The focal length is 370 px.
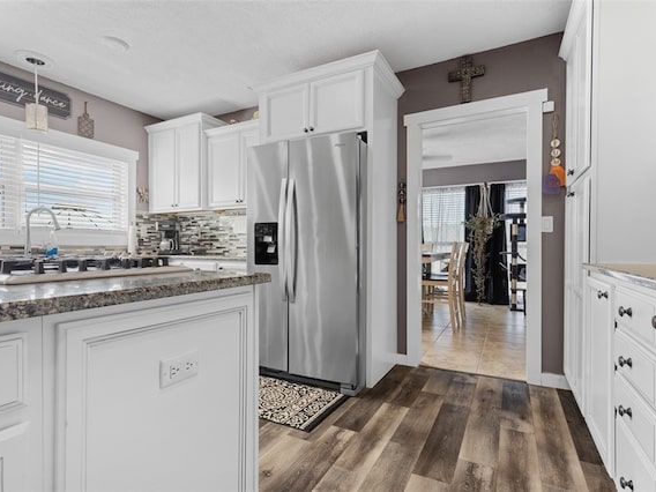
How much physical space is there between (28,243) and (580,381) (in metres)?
2.77

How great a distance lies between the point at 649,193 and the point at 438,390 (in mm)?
1681

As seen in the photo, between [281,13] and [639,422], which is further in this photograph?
[281,13]

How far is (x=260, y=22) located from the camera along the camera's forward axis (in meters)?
2.53

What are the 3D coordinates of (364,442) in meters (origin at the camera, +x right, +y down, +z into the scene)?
(0.19, 1.01, 1.89)

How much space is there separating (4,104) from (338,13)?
116 inches

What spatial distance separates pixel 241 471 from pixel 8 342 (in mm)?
871

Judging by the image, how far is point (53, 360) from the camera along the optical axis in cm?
74

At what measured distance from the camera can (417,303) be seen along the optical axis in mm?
3137

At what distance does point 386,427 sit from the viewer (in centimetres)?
205

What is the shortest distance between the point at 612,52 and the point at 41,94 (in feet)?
14.1

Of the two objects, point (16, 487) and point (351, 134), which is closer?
point (16, 487)

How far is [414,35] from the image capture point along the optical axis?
2.66m

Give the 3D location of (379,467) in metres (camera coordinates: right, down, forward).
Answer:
(0.23, 1.01, 1.69)

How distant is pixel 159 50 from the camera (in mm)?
2899

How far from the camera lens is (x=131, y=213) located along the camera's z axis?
4.16 m

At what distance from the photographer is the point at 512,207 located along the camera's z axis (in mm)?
6728

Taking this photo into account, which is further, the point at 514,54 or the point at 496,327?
the point at 496,327

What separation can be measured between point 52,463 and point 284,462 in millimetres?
1180

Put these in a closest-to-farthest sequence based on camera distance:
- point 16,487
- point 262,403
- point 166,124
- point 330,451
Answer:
point 16,487, point 330,451, point 262,403, point 166,124

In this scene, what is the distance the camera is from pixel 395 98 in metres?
3.14

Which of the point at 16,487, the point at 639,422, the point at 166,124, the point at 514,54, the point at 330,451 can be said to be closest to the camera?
the point at 16,487

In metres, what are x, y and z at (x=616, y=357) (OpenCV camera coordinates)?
(1.10, 0.43, 1.42)
